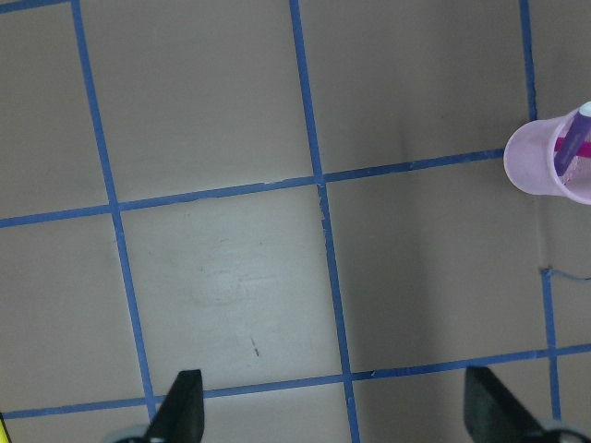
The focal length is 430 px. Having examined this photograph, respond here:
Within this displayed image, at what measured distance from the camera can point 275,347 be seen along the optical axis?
20.01 inches

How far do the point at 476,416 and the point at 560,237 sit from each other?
424 mm

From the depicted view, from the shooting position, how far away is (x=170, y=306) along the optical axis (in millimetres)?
506

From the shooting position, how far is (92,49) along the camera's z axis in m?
0.48

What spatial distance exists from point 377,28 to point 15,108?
16.42 inches

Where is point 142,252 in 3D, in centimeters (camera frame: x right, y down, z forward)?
(-18.1, 3.4, 50.0)

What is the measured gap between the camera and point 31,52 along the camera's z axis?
479 mm

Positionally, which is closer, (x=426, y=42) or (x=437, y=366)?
(x=426, y=42)

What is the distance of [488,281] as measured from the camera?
0.49m

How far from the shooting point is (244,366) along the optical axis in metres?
0.51

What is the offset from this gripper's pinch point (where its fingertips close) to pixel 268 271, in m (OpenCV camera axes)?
(-0.047, -0.001, 0.338)

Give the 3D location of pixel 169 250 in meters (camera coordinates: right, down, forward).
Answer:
(-0.150, 0.032, 0.499)

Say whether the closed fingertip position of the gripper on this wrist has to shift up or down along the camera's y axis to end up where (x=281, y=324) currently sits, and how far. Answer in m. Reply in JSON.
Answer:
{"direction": "down", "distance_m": 0.062}

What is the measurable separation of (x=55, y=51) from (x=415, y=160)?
42.0 cm

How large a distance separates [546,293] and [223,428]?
0.41 m

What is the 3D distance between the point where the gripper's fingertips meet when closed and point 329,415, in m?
0.40

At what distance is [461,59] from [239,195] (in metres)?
0.29

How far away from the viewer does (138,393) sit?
52.0cm

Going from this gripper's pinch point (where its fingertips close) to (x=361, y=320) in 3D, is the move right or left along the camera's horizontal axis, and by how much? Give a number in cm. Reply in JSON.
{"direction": "right", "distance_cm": 6.2}

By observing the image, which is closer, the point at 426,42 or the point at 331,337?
the point at 426,42

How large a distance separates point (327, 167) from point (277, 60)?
130 millimetres

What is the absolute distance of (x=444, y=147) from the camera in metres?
0.48

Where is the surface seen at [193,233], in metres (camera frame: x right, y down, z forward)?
(-0.121, 0.011, 0.496)

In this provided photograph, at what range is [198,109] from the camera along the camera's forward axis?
1.576ft
